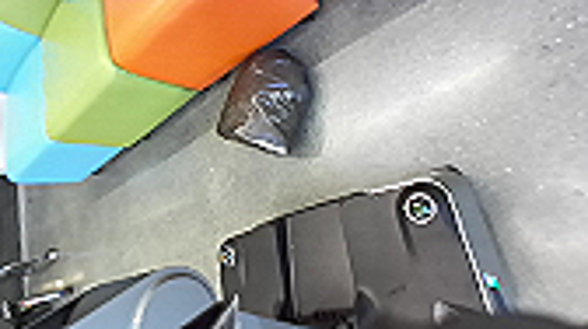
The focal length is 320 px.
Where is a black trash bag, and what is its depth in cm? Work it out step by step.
Position in the image: (271, 96)
Opposite edges: (251, 143), (286, 55)
Span in pixels = √((286 - 251)² + (143 - 55)²) = 95 px
True span ≈ 29.5 cm
Depth = focal length × true span / span in pixels = 320 × 29.5 / 95 = 99.4 cm
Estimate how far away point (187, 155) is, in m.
1.446
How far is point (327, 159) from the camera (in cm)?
102.5
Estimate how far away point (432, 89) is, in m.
0.854
